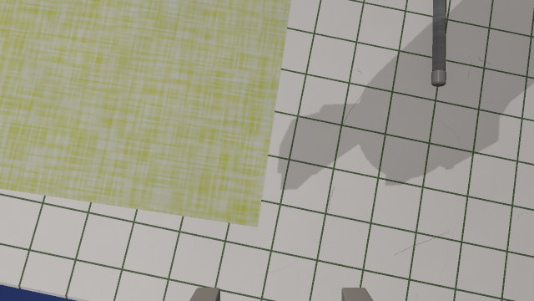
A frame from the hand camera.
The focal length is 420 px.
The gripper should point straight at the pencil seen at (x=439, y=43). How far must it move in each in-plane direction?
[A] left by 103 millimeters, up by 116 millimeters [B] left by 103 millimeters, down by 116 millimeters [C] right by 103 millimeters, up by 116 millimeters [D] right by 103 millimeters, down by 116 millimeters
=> [C]
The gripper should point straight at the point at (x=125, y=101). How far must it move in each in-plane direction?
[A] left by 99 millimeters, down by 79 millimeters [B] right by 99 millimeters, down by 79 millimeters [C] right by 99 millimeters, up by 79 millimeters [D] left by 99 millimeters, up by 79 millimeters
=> [D]
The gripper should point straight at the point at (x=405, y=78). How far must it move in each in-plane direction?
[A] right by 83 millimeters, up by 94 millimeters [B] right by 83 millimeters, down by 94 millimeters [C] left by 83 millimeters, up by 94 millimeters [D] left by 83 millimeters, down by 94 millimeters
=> [A]
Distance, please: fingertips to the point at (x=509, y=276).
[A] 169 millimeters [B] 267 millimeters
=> [A]
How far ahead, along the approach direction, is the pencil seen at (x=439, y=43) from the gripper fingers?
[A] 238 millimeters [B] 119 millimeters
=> [B]
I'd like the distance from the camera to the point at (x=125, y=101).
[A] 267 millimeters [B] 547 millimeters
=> [A]
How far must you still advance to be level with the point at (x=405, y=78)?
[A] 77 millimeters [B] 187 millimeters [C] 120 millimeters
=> [C]
